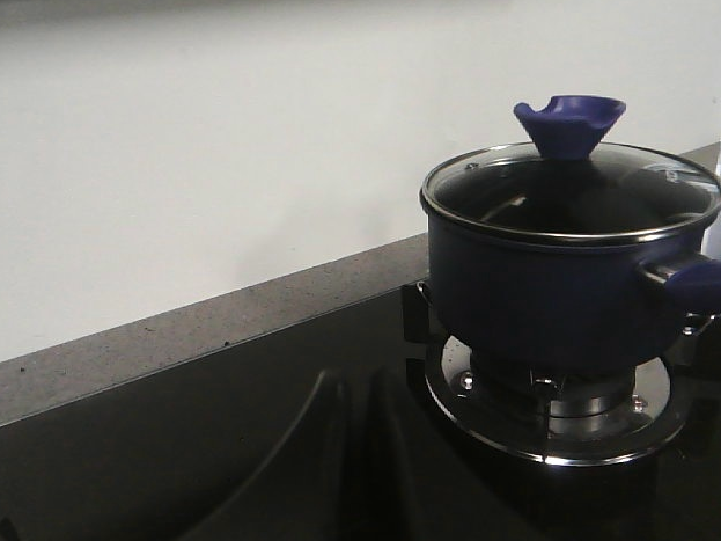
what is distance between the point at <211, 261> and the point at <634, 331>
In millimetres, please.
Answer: approx 373 mm
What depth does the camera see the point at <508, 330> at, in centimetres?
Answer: 31.5 cm or so.
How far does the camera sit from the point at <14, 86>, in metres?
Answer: Approximately 0.410 m.
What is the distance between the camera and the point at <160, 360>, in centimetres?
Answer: It's about 47.2 cm away.
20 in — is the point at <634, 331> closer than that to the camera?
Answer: Yes.
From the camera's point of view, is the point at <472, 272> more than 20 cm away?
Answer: Yes.
